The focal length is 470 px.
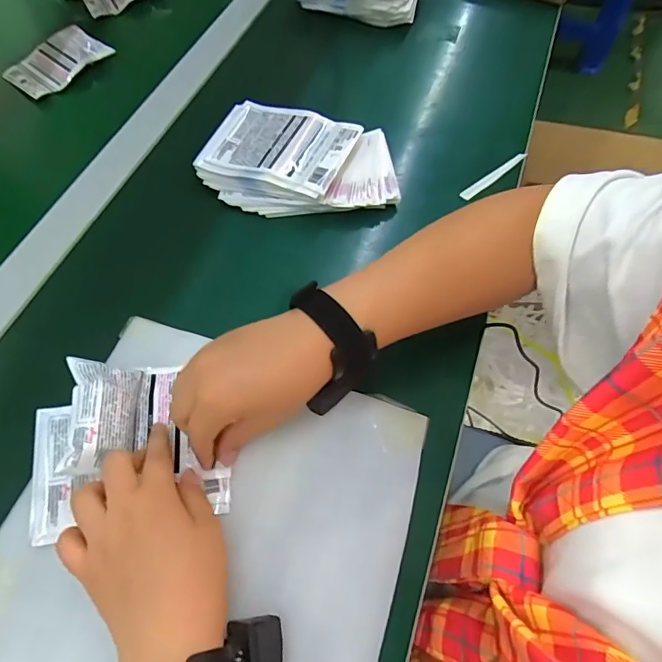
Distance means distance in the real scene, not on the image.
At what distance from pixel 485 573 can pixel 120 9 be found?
2.793ft

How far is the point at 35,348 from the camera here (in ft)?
1.983

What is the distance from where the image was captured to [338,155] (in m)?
0.482

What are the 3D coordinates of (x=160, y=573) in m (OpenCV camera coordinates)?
(-0.098, 0.138, 0.250)

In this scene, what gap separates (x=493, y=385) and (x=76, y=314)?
0.843m

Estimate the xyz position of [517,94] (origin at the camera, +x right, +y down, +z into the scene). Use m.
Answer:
(0.280, -0.364, 0.784)

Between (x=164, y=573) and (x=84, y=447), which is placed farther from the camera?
(x=84, y=447)

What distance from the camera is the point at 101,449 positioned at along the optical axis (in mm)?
308

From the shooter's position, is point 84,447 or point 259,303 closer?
point 84,447

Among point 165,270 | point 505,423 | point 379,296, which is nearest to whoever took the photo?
point 379,296

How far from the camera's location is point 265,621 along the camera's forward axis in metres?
0.280

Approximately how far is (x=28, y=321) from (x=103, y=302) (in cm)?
10.7

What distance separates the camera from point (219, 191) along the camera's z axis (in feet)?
1.608

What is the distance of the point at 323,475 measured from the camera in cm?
35.8

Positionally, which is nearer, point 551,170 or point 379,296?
point 379,296

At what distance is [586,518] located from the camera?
0.250 metres

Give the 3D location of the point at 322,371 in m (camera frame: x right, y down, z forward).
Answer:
(-0.008, 0.028, 0.316)

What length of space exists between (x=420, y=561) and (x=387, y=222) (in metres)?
0.331

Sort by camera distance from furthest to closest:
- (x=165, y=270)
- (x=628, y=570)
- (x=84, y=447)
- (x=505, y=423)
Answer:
(x=505, y=423) → (x=165, y=270) → (x=84, y=447) → (x=628, y=570)

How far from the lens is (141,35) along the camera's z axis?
2.375ft

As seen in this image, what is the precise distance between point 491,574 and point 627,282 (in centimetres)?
18.6

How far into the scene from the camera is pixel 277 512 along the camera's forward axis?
0.342 metres

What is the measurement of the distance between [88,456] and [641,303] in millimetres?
355
